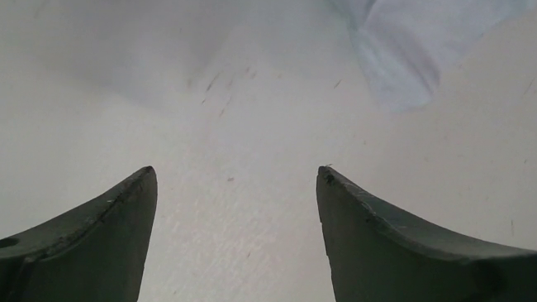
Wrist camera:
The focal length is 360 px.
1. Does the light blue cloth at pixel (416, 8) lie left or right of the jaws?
right
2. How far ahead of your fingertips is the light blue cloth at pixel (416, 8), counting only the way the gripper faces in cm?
7.3
